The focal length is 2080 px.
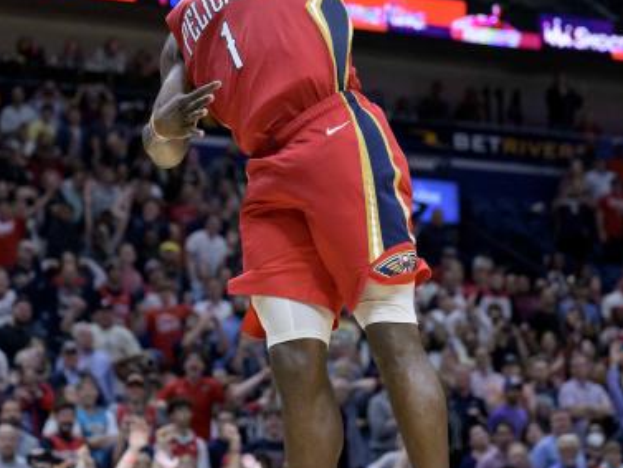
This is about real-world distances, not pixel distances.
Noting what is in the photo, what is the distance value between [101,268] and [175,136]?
15.5 meters

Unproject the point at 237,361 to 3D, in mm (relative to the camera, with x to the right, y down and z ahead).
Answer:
(-694, 1184, 19431)

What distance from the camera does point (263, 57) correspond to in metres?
5.95

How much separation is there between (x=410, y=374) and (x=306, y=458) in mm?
381

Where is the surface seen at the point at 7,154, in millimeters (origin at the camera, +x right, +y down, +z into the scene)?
(-3356, -873, 22846)

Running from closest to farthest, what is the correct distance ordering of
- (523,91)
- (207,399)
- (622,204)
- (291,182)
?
(291,182), (207,399), (622,204), (523,91)

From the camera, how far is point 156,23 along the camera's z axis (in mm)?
30638

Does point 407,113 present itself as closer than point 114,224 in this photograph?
No

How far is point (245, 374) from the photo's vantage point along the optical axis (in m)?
19.3

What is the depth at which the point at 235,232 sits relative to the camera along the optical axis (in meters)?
22.6

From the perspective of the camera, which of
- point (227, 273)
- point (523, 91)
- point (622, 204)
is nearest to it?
point (227, 273)

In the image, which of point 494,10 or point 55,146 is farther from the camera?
point 494,10

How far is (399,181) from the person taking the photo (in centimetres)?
594

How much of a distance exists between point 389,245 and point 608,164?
2356 cm

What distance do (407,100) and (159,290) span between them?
12.7 m

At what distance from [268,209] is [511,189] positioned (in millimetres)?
24466

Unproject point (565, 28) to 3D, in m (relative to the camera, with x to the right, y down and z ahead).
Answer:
(3.81, -3.07, 31.21)

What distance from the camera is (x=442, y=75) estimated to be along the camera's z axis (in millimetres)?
33823

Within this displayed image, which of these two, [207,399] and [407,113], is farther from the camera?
[407,113]

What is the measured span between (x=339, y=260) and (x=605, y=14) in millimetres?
26512

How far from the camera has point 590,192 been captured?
1101 inches

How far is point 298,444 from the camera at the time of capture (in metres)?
5.87

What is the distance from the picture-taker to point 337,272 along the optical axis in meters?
5.88
